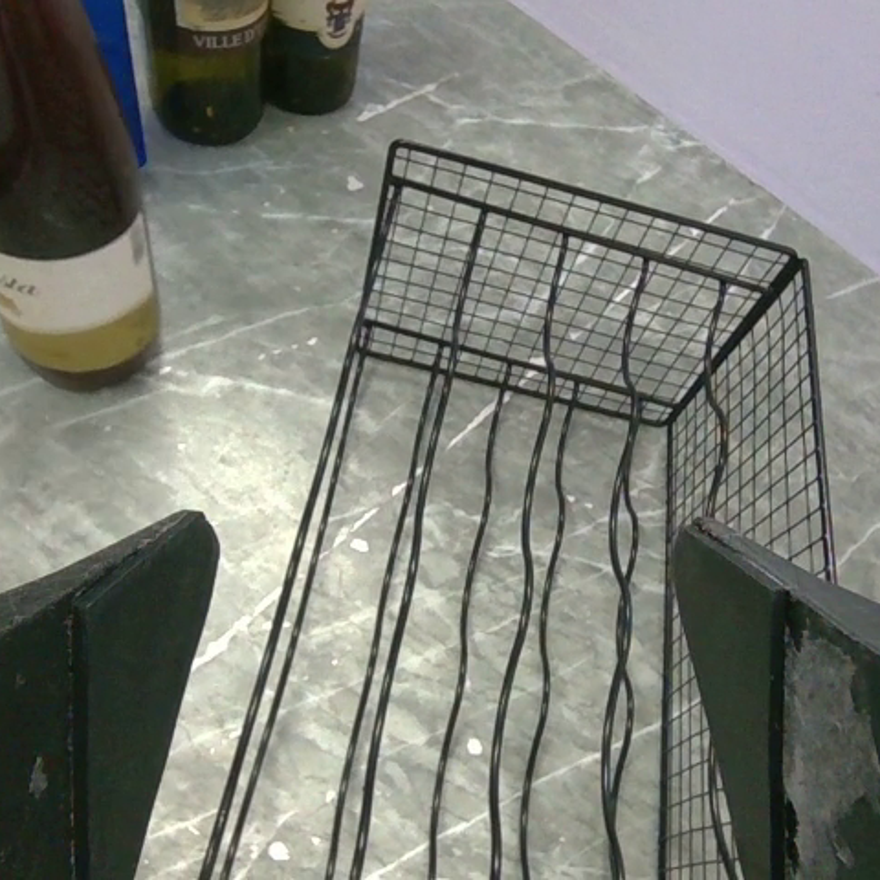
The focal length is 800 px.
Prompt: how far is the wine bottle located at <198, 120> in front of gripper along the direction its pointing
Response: 393 millimetres

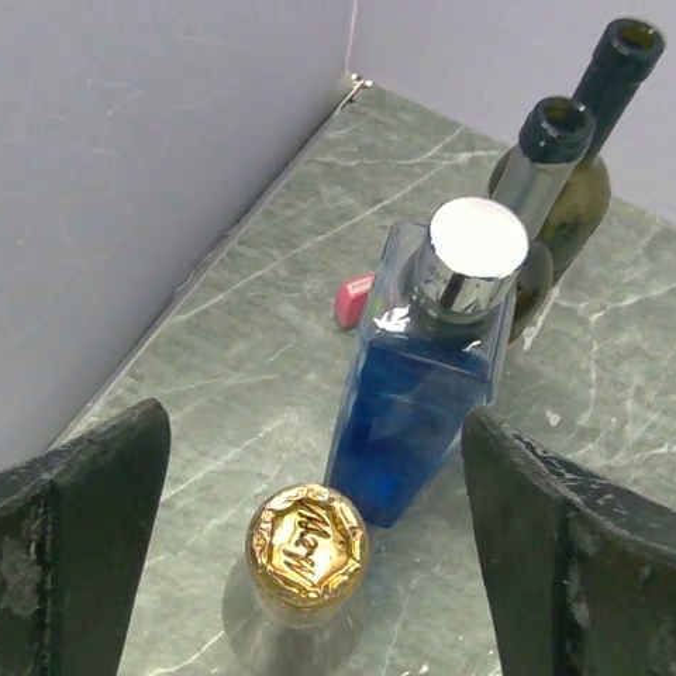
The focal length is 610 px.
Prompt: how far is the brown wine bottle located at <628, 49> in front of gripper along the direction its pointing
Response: 203 millimetres

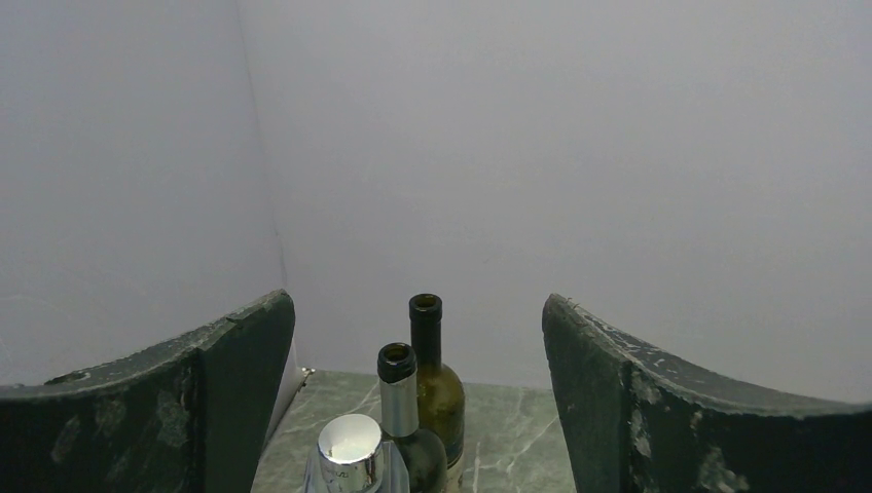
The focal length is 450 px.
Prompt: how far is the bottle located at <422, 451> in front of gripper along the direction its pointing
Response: 17 millimetres

